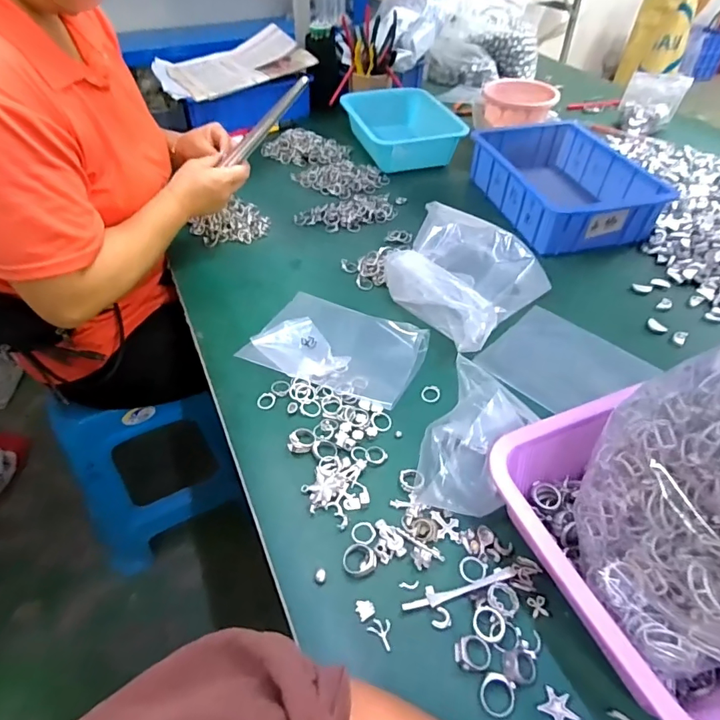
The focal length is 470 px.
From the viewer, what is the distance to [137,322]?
0.72 meters

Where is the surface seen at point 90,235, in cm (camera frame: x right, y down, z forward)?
(-31.0, -14.3, 52.4)

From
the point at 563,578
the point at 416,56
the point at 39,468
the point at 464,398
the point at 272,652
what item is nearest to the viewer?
the point at 272,652

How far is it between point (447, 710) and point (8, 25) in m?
0.73

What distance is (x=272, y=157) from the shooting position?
928 mm

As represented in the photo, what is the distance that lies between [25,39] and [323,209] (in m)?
0.43

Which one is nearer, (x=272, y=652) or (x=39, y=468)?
(x=272, y=652)

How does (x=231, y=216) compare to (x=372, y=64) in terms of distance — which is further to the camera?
(x=372, y=64)

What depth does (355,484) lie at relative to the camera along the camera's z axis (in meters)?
0.44

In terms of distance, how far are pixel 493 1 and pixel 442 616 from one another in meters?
1.47

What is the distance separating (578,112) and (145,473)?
4.497 feet

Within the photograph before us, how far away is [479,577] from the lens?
0.39 meters

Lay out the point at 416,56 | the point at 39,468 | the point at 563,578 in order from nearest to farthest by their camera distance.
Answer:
the point at 563,578 → the point at 416,56 → the point at 39,468

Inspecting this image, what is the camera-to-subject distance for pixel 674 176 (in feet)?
2.80

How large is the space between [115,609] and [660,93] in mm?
1616

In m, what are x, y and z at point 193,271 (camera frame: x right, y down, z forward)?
(-0.244, -0.130, 0.674)

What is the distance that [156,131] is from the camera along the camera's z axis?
714 mm

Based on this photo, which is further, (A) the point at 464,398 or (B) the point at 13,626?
(B) the point at 13,626

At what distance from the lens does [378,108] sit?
3.313 ft

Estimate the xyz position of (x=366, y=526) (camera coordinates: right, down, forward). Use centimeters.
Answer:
(0.5, 14.7, 41.7)

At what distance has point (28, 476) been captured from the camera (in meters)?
1.20

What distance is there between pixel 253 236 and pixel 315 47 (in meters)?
0.58

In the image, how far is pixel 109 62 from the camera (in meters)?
0.64
